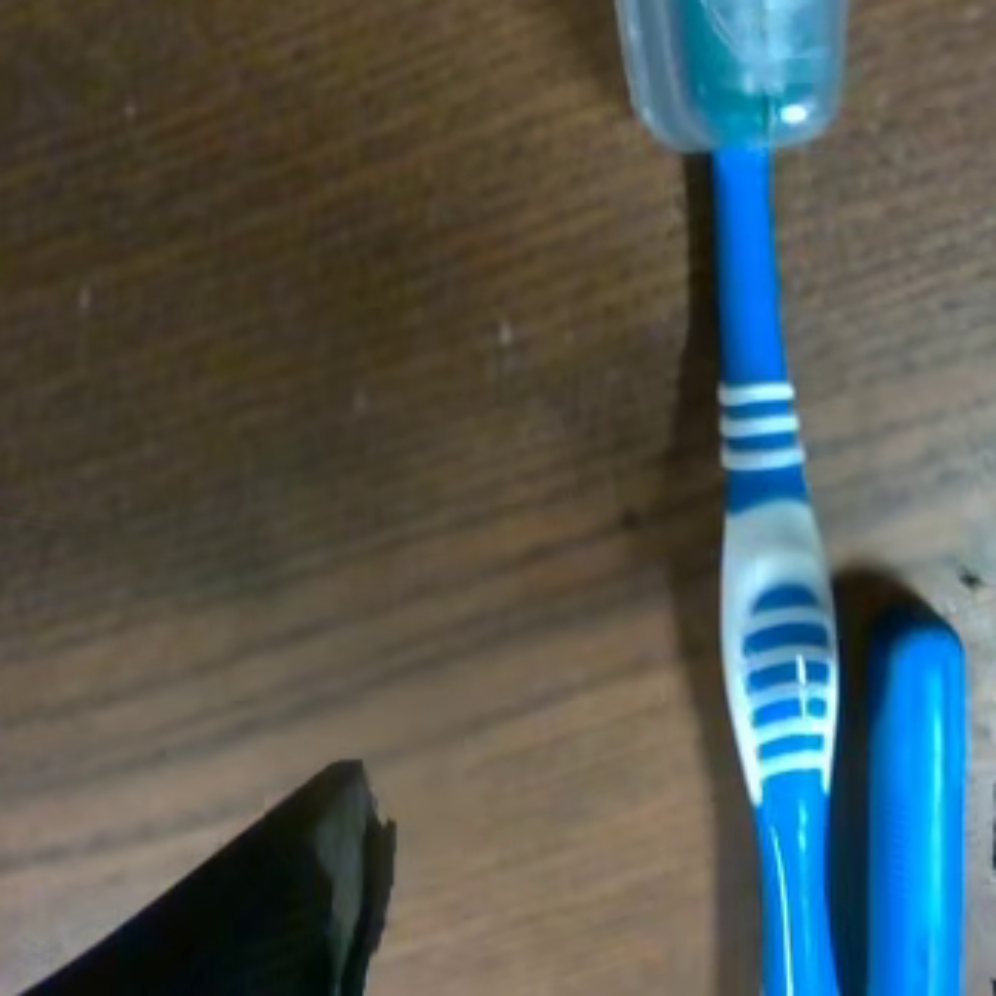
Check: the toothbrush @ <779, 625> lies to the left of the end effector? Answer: nope
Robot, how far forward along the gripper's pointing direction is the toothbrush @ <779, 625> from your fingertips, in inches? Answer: roughly 0.9 inches
